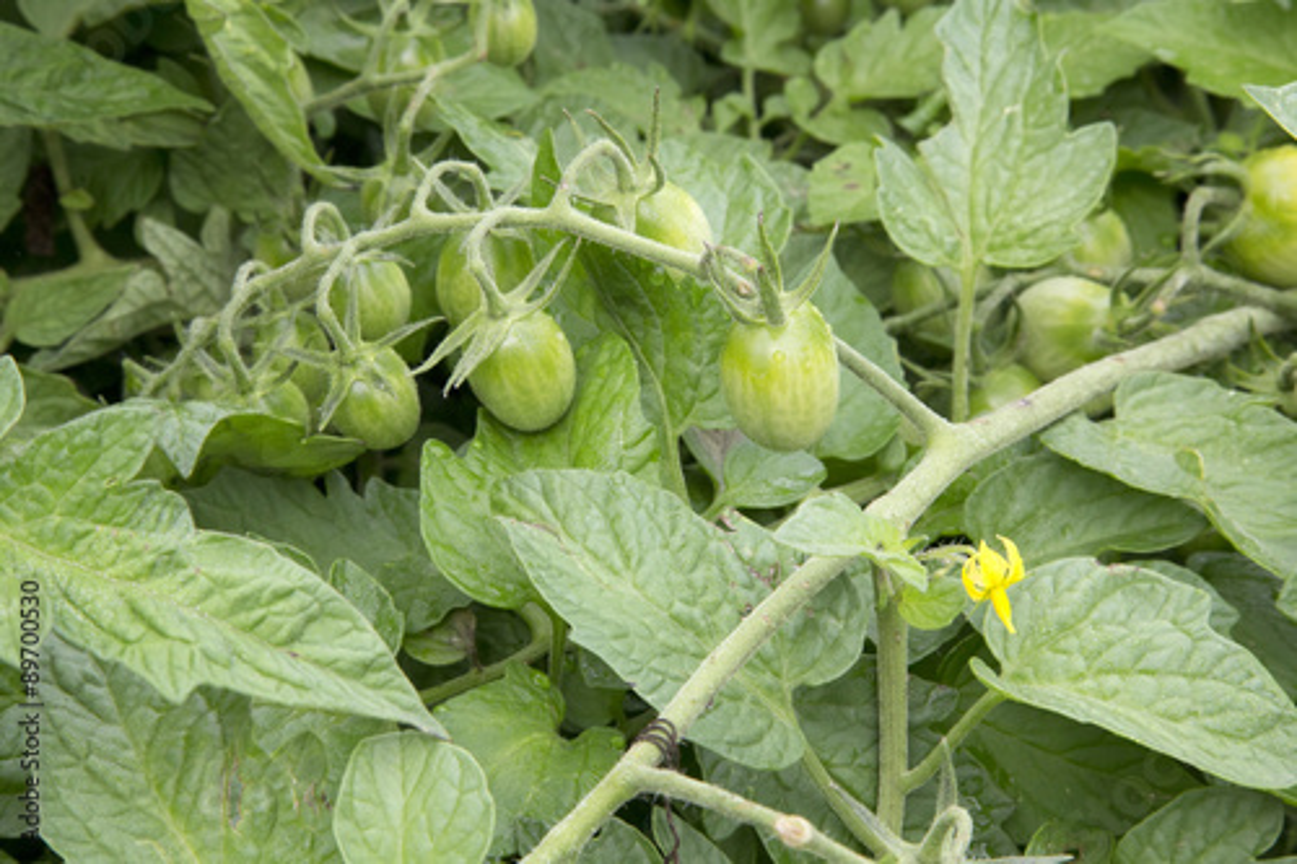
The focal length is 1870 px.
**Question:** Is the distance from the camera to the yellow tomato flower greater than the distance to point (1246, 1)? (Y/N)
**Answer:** N

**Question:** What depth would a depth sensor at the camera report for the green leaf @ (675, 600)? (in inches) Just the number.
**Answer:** 17.0

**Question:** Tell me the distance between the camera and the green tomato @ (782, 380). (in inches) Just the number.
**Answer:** 17.1

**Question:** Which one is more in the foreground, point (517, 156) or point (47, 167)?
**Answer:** point (517, 156)

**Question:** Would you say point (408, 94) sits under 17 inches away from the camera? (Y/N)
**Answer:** N

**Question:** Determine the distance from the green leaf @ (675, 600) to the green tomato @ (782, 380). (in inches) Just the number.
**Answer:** 2.2

